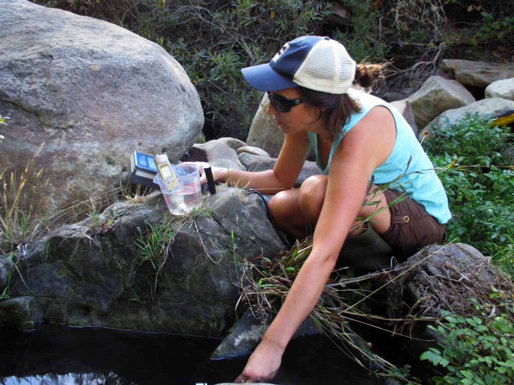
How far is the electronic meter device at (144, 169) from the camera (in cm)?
271.5
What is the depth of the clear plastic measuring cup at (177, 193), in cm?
270.5
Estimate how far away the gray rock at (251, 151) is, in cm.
513.3
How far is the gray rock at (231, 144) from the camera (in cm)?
561.7
